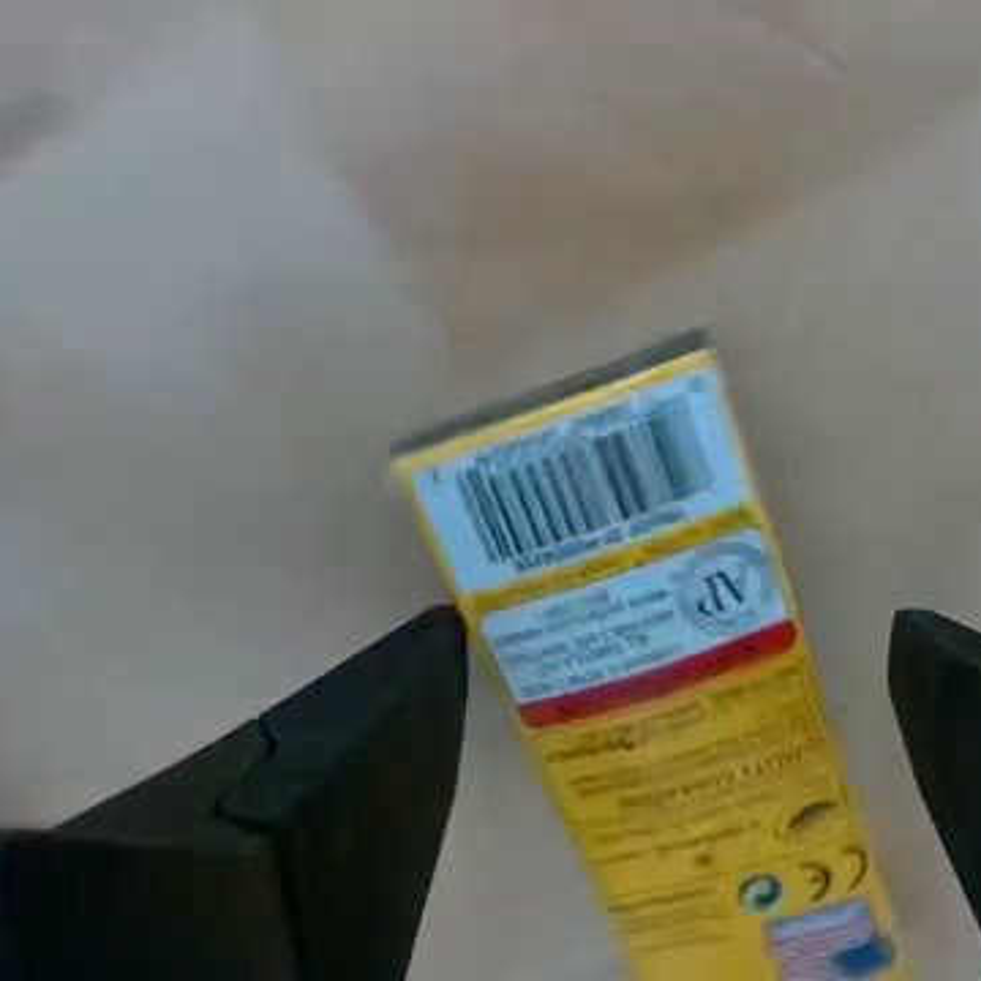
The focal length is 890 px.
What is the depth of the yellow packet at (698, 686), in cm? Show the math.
Physical size ≈ 3.4 cm
Edge pixels: (526, 742), (806, 651)
Size in the image = √((806 - 526)² + (742 - 651)²) = 294 px
Distance = focal length · physical size / size in the image = 890 · 3.4 / 294 = 10.3 cm
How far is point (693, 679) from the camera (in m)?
0.099
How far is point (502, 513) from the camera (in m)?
0.092
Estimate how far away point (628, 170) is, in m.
0.092
